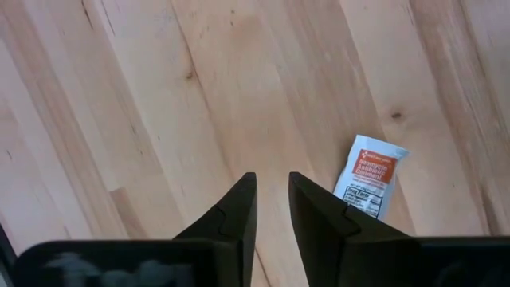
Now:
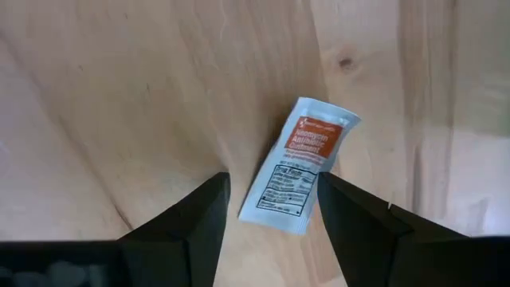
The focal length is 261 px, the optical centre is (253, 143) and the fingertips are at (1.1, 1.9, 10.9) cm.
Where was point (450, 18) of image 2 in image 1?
[483, 84]
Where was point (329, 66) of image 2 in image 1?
[384, 118]
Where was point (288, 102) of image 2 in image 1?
[353, 138]
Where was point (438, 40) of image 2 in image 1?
[476, 99]
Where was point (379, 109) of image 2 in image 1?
[433, 150]
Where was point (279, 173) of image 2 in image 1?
[350, 194]
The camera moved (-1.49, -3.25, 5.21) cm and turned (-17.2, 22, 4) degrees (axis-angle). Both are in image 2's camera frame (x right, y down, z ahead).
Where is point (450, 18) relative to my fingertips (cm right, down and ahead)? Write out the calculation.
Match in image 1: (483, 84)
Lens distortion: small
Without the rotation = (483, 84) rotated by (17.2, -22, -4) degrees = (353, 5)
Shift in x = 353 - 450 = -97 px
Pixels from centre = 353 - 253 = 100 px
Depth = (focal length × move right - pixels from centre × move ahead) / shift = (261 × (-1.49) - 100 × 5.21) / (-97) = (-388.89 - 521) / (-97) = -909.89 / (-97) = 9.4 cm
Right of the camera = (x - centre x) × depth / focal length = (450 - 253) × 9.4 / 261 = 7.1 cm
Down from the camera = (y - centre y) × depth / focal length = (18 - 143) × 9.4 / 261 = -4.5 cm
From the fingertips = (right, down, depth) - fingertips = (7.1, -4.5, 9.4) - (1.1, 1.9, 10.9) = (6.0, -6.4, -1.5) cm
Is that point where the fingertips would close? no
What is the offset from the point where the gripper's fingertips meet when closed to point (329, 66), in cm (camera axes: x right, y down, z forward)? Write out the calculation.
Match in image 1: (384, 118)
Lens distortion: small
Without the rotation = (384, 118) rotated by (17.2, -22, -4) degrees = (274, 35)
Shift in x = 274 - 329 = -55 px
Pixels from centre = 274 - 253 = 21 px
Depth = (focal length × move right - pixels from centre × move ahead) / shift = (261 × (-1.49) - 21 × 5.21) / (-55) = (-388.89 - 109.41) / (-55) = -498.3 / (-55) = 9.1 cm
Right of the camera = (x - centre x) × depth / focal length = (329 - 253) × 9.1 / 261 = 2.6 cm
Down from the camera = (y - centre y) × depth / focal length = (66 - 143) × 9.1 / 261 = -2.7 cm
From the fingertips = (right, down, depth) - fingertips = (2.6, -2.7, 9.1) - (1.1, 1.9, 10.9) = (1.5, -4.6, -1.8) cm
Is that point where the fingertips would close? no
